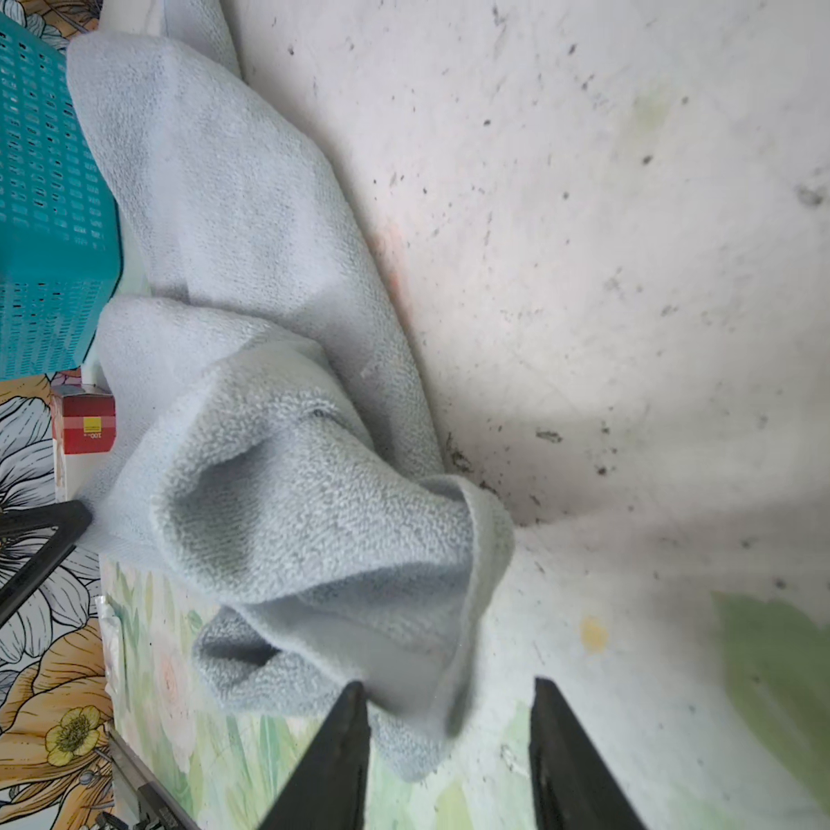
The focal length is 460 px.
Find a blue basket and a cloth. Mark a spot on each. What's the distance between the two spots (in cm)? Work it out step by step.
Blue basket: at (39, 205), depth: about 38.9 cm
Cloth: at (292, 462), depth: about 12.4 cm
Difference in the image plane: about 35.6 cm
Depth difference = 38.9 - 12.4 = 26.5 cm
Straight-line distance = sqrt(difference in the image plane^2 + depth difference^2) = sqrt(35.6^2 + 26.5^2) = 44.4 cm
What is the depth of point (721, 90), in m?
0.093
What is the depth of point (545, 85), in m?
0.120
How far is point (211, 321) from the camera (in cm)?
18.6
